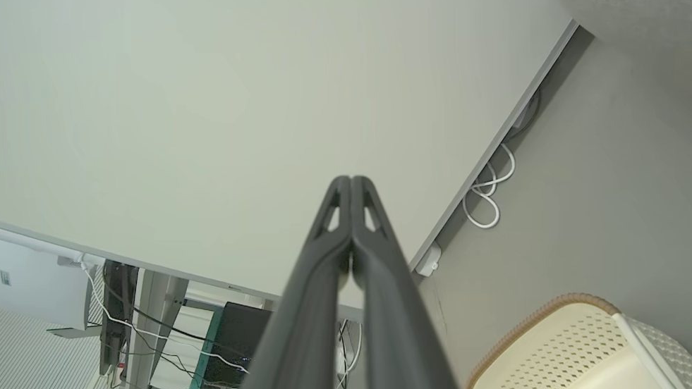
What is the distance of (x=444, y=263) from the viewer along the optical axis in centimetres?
94.9

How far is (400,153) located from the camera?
0.767m

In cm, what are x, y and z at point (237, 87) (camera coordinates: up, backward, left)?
(21.0, -66.9, 21.4)

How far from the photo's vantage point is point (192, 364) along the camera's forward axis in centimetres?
183.8

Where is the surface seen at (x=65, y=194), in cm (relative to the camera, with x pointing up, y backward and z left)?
(0.0, -79.2, 64.6)

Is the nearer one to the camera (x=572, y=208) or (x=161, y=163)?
(x=572, y=208)

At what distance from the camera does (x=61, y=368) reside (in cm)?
221.5

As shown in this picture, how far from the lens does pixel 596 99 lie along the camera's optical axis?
0.618 metres

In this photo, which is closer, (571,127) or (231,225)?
(571,127)

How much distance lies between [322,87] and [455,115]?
28.6 cm

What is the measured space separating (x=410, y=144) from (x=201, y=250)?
0.591 meters

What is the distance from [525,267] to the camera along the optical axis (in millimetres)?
682

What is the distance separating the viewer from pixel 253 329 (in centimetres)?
222.4

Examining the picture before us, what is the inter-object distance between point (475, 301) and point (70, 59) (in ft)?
3.163

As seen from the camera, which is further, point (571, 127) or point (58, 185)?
point (58, 185)

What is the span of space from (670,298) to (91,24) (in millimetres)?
997

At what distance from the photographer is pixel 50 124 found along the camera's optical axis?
694 millimetres

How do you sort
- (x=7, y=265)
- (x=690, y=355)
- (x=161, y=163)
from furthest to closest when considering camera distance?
1. (x=7, y=265)
2. (x=161, y=163)
3. (x=690, y=355)

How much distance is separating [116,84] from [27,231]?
0.498 m

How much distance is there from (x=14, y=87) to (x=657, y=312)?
3.745 ft

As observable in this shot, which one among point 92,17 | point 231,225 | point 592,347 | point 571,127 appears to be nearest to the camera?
point 592,347

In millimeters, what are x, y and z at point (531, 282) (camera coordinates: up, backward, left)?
(-169, -655, -352)

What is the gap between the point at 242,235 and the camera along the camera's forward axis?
879 millimetres
